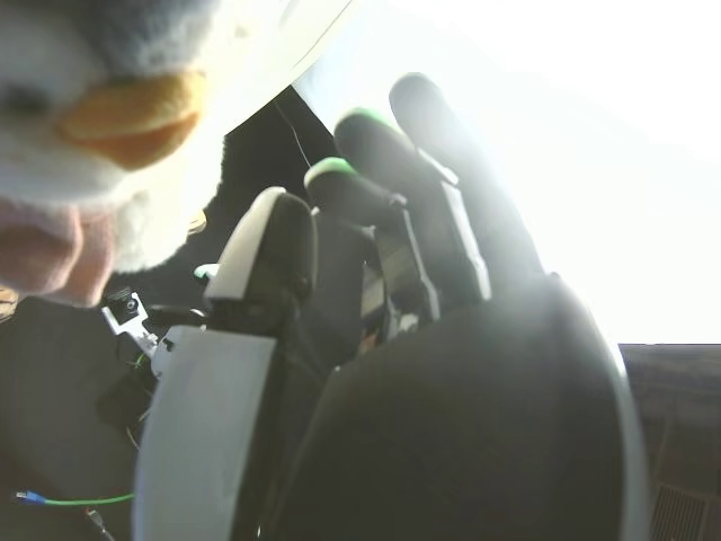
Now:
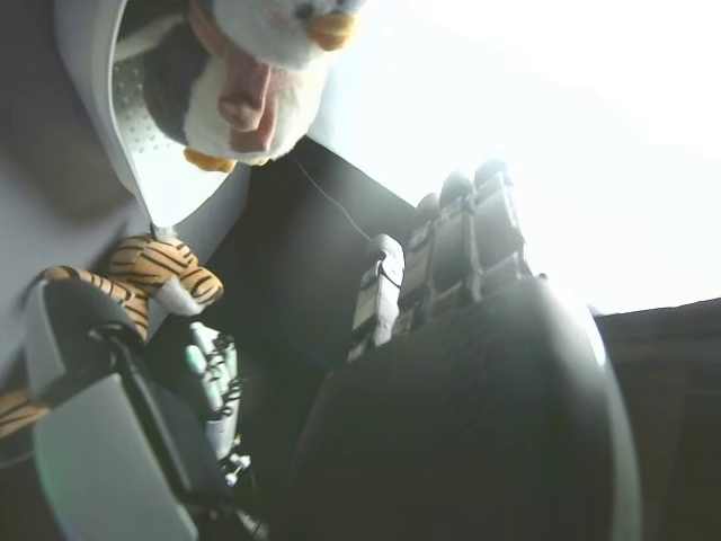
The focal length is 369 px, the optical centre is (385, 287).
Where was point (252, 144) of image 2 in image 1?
moved
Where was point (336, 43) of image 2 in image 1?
moved
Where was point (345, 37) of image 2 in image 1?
moved
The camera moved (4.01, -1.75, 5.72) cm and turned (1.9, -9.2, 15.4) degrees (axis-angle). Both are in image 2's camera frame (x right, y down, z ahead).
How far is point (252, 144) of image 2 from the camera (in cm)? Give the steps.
Match in image 1: it moved, so can't triangulate
Depth ≈ 20.9 cm
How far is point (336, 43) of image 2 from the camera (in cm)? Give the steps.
Match in image 1: it moved, so can't triangulate
Depth ≈ 16.2 cm
